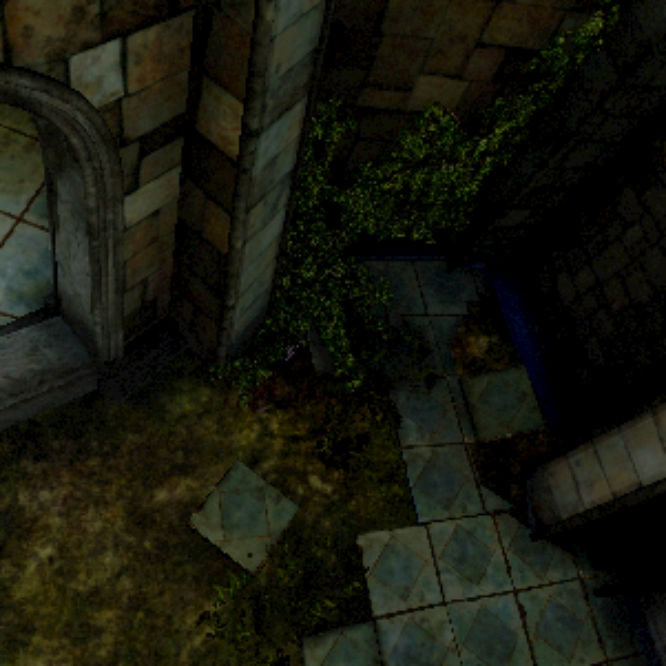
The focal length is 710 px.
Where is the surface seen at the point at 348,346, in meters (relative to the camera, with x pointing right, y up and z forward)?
(0.17, -0.15, 7.88)

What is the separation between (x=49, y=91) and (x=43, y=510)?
13.8ft

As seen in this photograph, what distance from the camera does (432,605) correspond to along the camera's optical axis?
22.9 ft

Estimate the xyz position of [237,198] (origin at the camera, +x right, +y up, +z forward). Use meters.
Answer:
(-0.72, 1.01, 5.29)

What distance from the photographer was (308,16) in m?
4.61

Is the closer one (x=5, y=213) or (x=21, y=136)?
(x=5, y=213)

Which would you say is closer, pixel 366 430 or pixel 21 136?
pixel 366 430

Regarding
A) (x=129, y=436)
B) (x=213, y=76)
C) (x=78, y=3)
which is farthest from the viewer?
(x=129, y=436)

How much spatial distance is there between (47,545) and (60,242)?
2.78 m

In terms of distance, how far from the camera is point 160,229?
238 inches

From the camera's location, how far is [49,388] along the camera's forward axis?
6.73 meters

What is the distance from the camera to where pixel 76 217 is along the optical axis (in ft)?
17.6

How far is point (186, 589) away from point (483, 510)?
10.4 feet

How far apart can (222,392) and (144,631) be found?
2374 millimetres

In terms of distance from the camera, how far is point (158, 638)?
632 centimetres

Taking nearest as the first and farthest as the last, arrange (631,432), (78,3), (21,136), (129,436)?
(78,3) < (631,432) < (129,436) < (21,136)

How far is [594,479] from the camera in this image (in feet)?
22.6

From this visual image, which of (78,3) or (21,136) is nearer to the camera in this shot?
(78,3)

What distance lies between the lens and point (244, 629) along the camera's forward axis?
6.38 m

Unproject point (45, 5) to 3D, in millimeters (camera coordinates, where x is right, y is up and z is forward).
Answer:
(-1476, 1678, 3586)

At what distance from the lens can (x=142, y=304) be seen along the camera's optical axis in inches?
267

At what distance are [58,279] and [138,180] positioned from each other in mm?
1739

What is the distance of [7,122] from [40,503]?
14.9 ft
